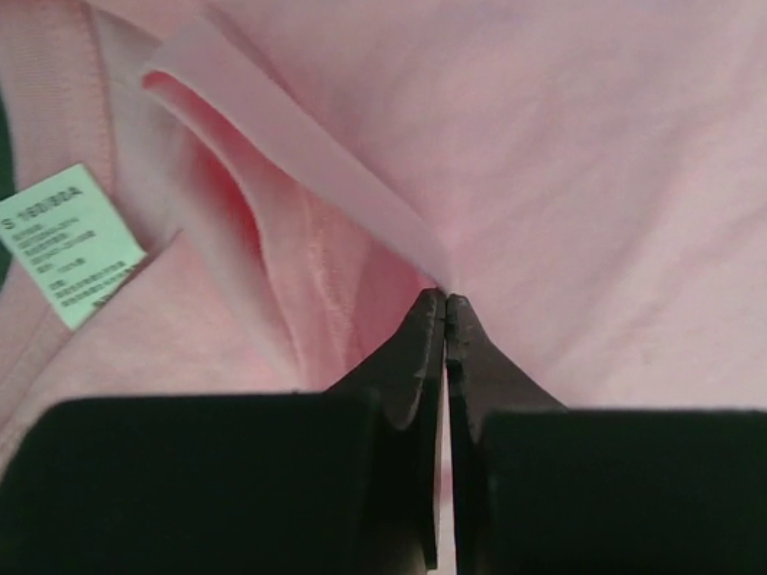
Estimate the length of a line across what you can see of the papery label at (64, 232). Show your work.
True size ≈ 3.6 cm
Opposite edges: (30, 188), (111, 293)
Apparent size = sqrt((111 - 30)^2 + (293 - 188)^2) = 133 px
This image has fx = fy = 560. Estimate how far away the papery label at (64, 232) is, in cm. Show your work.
Distance = focal length * true size / apparent size = 560 * 3.6 / 133 = 15.2 cm
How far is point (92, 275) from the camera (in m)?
0.165
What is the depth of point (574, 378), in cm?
21.9
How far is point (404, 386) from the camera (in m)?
0.084
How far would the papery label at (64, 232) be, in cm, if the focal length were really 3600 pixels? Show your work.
Distance = focal length * true size / apparent size = 3600 * 3.6 / 133 = 97.4 cm
